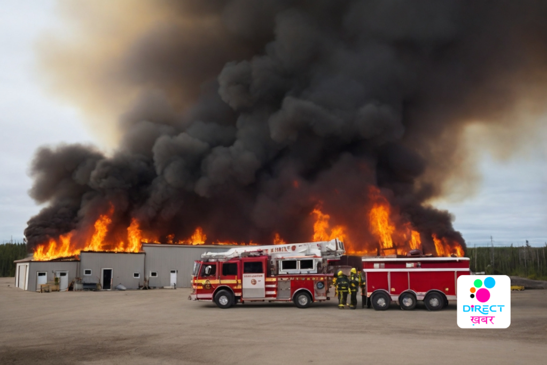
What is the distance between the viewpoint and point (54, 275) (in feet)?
105

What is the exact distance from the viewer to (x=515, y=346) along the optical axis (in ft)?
34.8

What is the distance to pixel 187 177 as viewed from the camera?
4425 cm

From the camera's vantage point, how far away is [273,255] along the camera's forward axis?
20.4 meters

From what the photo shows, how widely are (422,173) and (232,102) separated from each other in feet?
64.3

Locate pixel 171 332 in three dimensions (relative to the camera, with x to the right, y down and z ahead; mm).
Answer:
(-2845, 4197, 12945)

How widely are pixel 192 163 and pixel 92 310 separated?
88.9ft

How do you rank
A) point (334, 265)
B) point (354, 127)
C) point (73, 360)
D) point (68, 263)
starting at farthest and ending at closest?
point (354, 127) > point (68, 263) > point (334, 265) > point (73, 360)

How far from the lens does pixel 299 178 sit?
139 feet

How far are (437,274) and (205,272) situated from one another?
9.68 meters

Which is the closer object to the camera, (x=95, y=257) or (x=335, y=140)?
(x=95, y=257)

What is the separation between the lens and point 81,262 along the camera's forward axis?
32625mm

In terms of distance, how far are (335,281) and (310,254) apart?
1.76 metres

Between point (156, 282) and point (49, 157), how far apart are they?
21.4 metres

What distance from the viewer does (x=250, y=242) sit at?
46.4 meters

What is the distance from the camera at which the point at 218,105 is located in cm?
5100

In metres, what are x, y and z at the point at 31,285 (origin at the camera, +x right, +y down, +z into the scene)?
(-16.58, 7.04, 31.77)

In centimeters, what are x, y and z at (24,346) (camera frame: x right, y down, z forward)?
(-590, 389, 1098)

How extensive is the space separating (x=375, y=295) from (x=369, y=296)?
29cm

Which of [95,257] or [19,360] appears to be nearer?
[19,360]

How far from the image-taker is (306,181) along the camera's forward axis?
42531 millimetres

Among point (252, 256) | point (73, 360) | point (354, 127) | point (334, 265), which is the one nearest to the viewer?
point (73, 360)

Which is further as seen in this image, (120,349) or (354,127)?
(354,127)
